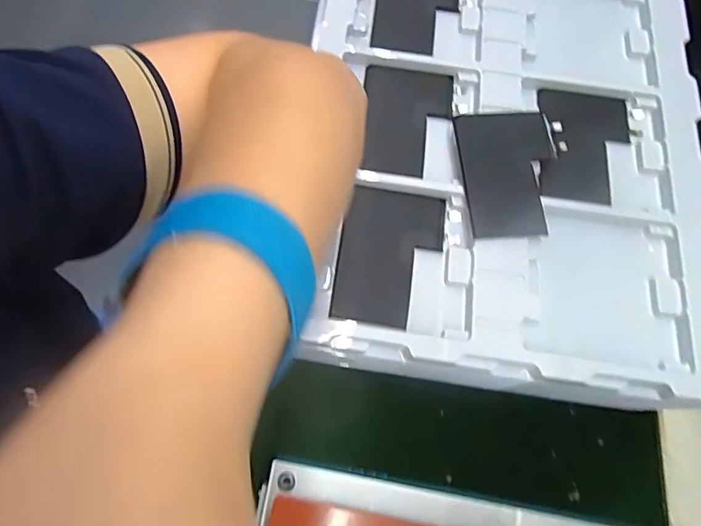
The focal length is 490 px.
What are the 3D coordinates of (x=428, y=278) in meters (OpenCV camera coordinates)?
(0.048, 0.009, 0.310)

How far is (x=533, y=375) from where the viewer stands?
299mm

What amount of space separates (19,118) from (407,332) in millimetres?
219

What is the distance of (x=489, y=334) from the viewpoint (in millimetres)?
296

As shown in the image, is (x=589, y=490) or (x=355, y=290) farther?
(x=589, y=490)

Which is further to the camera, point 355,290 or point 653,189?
point 653,189

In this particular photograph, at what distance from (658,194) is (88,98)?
34.5 centimetres

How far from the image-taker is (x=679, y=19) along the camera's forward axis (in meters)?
0.38

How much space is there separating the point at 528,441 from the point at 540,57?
0.921 feet

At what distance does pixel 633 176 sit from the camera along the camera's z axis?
34.3 cm

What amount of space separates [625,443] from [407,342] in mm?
203

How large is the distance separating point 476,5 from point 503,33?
1.49 inches

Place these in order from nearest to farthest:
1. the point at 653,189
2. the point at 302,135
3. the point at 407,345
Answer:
the point at 302,135 < the point at 407,345 < the point at 653,189

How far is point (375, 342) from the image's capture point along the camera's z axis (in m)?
0.29

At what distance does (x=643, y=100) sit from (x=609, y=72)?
3.1 centimetres

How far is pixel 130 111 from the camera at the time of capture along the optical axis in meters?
0.20

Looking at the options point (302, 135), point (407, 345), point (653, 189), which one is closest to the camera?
point (302, 135)

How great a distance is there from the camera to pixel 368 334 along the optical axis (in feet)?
0.96

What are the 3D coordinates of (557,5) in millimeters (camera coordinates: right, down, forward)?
(163, -204, 381)

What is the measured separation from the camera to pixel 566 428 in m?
0.38

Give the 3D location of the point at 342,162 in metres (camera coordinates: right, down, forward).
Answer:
(-0.005, -0.058, 0.279)

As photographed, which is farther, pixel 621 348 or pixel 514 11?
pixel 514 11

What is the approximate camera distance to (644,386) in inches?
11.90
